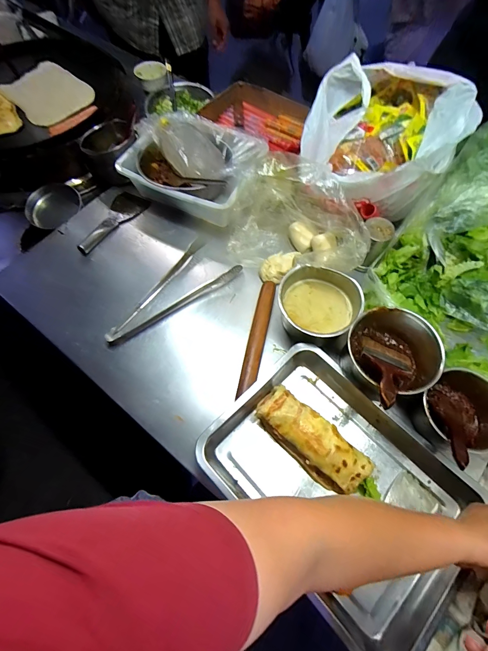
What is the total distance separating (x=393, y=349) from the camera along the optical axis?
594 mm

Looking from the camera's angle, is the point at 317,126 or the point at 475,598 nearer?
the point at 475,598

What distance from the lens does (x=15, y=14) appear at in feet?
3.79

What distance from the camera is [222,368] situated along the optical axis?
1.993 ft

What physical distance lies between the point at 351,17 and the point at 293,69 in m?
0.55

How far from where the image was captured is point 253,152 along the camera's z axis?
760mm

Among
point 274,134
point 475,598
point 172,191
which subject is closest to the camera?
point 475,598

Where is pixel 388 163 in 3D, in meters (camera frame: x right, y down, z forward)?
(0.306, -0.344, 0.657)

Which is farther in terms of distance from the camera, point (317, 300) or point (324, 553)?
point (317, 300)

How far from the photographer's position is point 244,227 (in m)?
0.73

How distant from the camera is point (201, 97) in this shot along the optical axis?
40.06 inches

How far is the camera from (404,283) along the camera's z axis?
668 millimetres

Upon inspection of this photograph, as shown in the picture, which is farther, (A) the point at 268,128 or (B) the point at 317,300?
(A) the point at 268,128

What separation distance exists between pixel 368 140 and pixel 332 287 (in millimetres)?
338

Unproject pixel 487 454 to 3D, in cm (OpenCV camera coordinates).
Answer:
(41.6, 22.1, 52.9)

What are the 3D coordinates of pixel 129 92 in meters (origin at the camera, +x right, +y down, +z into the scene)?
(-0.358, -0.732, 0.972)

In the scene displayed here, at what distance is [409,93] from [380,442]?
0.76m

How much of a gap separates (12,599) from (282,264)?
0.65 metres

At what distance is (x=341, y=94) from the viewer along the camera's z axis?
2.340 ft

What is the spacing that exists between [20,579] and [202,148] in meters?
0.79

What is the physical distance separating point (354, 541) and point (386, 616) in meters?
0.31

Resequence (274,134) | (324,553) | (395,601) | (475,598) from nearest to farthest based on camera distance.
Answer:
1. (324,553)
2. (475,598)
3. (395,601)
4. (274,134)

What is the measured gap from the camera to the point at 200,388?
595mm
